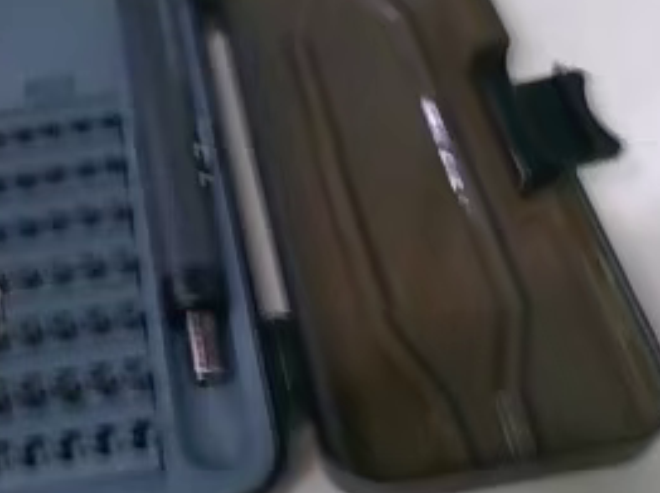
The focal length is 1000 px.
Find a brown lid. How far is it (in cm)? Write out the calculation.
Position in the image: (439, 182)
Edge pixels: (274, 227), (613, 142)
Size in pixels = sqrt((613 - 274)^2 + (227 - 142)^2) = 349 px
Actual size ≈ 10.0 cm
Depth = focal length * actual size / size in pixels = 1000 * 10.0 / 349 = 28.7 cm
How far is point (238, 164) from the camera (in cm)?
28.7
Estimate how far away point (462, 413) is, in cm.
23.2
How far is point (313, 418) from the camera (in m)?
0.24
